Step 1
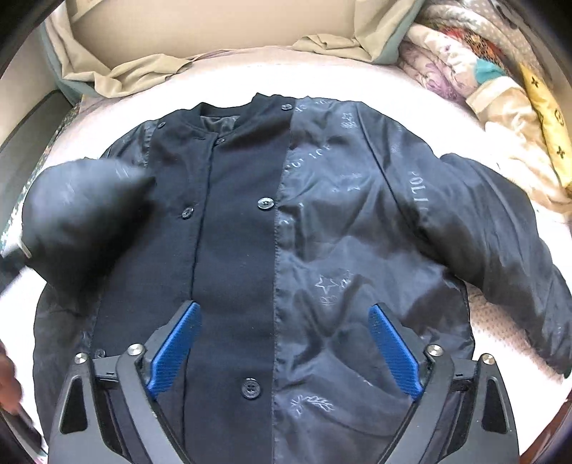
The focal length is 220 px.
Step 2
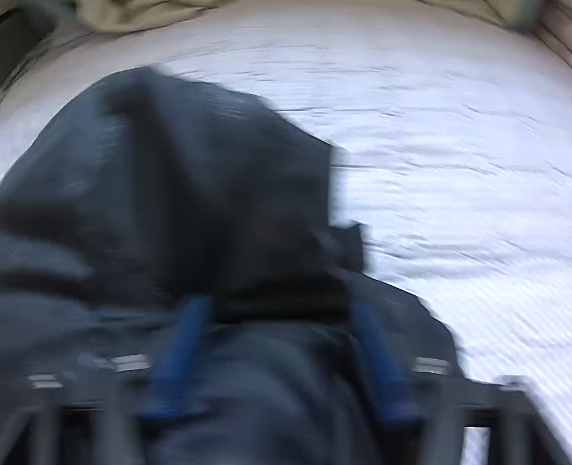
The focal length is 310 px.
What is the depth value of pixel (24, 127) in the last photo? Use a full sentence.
The depth of pixel (24, 127) in the last photo is 379 millimeters.

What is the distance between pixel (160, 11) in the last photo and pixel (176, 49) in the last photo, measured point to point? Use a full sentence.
Pixel (176, 49) in the last photo lies at a distance from pixel (160, 11) in the last photo of about 238 millimeters.

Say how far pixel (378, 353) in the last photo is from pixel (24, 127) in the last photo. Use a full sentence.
Taking depth into account, pixel (378, 353) in the last photo and pixel (24, 127) in the last photo are 608 millimeters apart.

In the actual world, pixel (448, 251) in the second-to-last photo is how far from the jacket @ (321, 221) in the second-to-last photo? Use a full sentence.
Pixel (448, 251) in the second-to-last photo and the jacket @ (321, 221) in the second-to-last photo sit about 109 millimeters from each other.

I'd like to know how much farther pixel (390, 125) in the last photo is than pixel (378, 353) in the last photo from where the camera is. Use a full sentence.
Behind pixel (378, 353) in the last photo, at a greater camera distance, sits pixel (390, 125) in the last photo, by 174 millimeters.

